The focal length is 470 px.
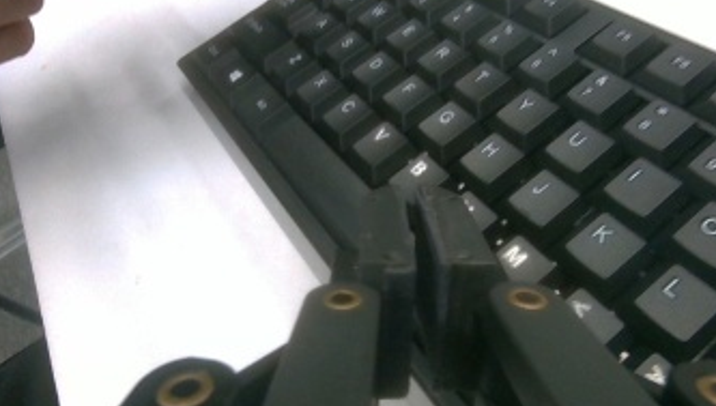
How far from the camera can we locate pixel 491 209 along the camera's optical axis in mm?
129

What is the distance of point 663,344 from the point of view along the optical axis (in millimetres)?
98

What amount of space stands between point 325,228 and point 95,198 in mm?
113

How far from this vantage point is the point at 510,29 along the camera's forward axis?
15.6 centimetres

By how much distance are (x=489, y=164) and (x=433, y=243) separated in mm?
59

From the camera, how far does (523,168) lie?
0.421ft

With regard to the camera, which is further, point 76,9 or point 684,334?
point 76,9

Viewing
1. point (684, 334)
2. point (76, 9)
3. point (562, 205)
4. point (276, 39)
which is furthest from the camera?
point (76, 9)

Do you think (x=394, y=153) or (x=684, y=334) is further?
(x=394, y=153)

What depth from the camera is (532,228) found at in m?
0.119

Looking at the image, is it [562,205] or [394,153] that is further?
[394,153]

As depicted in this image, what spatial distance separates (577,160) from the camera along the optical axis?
0.406 feet

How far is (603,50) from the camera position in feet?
0.465

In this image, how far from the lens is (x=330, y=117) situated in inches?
6.22

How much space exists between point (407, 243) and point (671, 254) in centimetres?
7.1

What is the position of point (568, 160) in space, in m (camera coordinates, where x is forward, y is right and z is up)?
(0.124, 0.057, 0.012)

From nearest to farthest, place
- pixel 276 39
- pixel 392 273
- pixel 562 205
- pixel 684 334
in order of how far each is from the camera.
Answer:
pixel 392 273
pixel 684 334
pixel 562 205
pixel 276 39

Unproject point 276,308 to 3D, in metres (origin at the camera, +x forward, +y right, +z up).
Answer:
(0.146, -0.025, -0.033)

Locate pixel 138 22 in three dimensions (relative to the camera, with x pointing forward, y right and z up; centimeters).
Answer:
(26.1, -12.3, 10.2)

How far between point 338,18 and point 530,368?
17.0 cm

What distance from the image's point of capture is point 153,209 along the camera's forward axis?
181 millimetres

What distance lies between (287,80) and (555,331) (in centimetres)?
14.0
